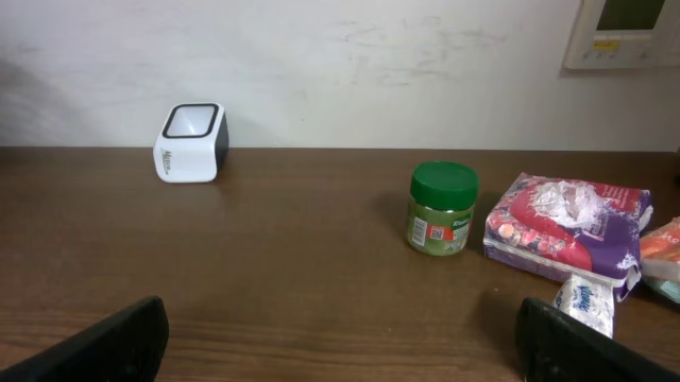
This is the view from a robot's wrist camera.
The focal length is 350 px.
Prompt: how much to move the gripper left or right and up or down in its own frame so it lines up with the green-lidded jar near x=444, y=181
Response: right by 10.3 cm and down by 6.1 cm

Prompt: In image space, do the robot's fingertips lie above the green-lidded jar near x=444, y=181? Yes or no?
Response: no

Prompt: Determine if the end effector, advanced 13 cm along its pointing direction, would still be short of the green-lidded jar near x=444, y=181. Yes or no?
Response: yes

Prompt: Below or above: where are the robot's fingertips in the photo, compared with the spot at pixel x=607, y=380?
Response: above

